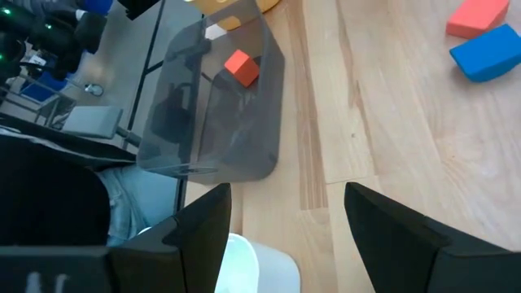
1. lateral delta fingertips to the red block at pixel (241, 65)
left: 3 cm
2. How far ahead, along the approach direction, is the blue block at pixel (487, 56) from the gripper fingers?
11 cm
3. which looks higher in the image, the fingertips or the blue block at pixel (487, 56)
the blue block at pixel (487, 56)
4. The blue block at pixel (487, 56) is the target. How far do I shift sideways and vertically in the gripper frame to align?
right: 16 cm, up: 5 cm
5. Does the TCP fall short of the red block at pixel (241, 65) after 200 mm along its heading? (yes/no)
yes
